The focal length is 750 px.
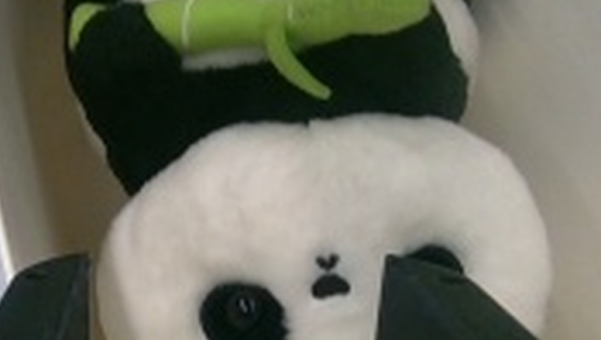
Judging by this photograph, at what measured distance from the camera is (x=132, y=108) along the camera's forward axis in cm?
23.8

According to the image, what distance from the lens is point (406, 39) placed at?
0.226 metres

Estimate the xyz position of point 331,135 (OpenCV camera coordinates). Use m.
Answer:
(0.008, -0.009, 0.219)

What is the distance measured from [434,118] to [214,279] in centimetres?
8.2

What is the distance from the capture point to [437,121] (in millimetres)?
237

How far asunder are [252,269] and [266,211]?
0.66 inches

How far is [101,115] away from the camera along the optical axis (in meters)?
0.243

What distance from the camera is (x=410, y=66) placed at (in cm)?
22.9

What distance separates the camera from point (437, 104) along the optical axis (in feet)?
0.782

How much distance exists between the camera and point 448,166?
22.3cm

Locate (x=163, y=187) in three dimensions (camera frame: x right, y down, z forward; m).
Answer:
(-0.042, 0.005, 0.227)

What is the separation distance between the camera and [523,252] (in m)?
0.226

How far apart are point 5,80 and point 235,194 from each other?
77 mm

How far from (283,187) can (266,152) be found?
12 millimetres

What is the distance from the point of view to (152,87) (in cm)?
23.5

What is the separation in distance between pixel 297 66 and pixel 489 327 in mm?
146

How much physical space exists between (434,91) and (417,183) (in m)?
0.034

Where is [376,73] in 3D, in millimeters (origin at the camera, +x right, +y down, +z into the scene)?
(20, -27, 227)
